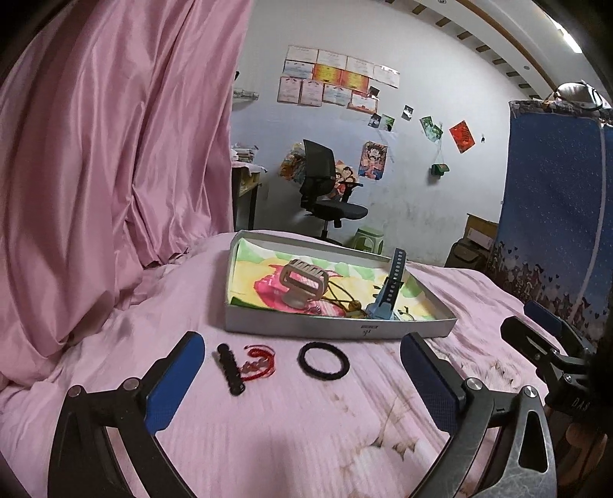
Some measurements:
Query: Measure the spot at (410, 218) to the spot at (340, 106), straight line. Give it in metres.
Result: 1.35
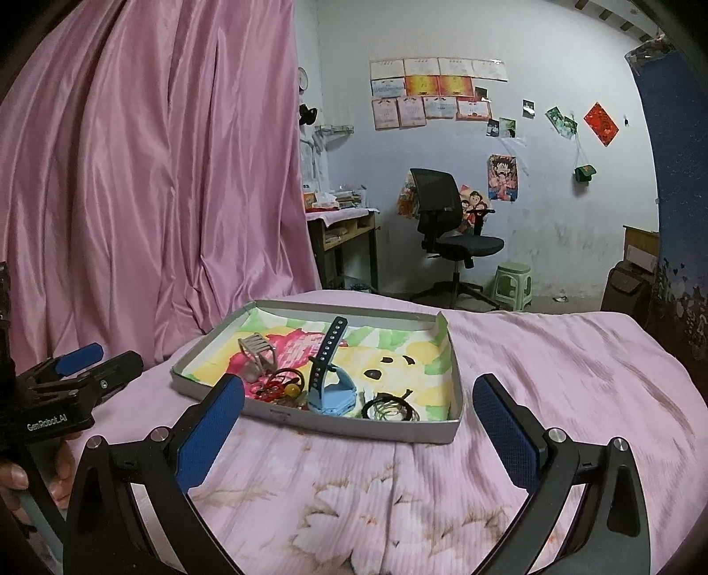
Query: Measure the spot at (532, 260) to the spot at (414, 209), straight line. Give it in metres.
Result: 1.06
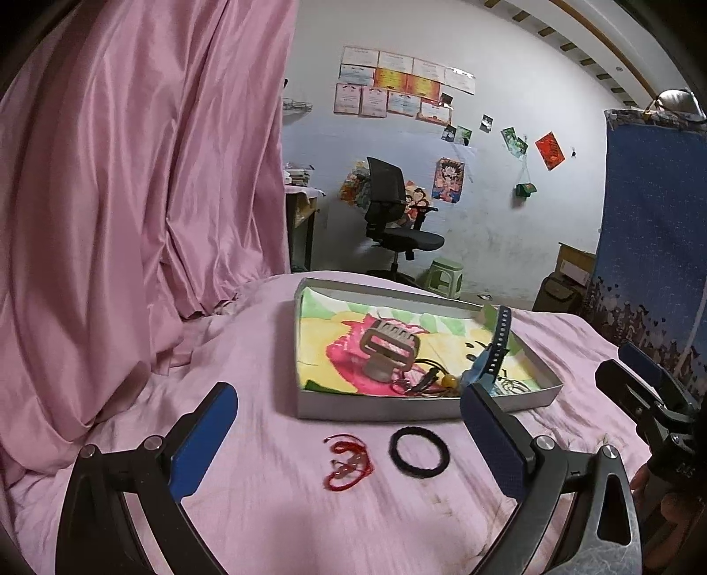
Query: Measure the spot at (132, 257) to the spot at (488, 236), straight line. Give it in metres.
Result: 2.47
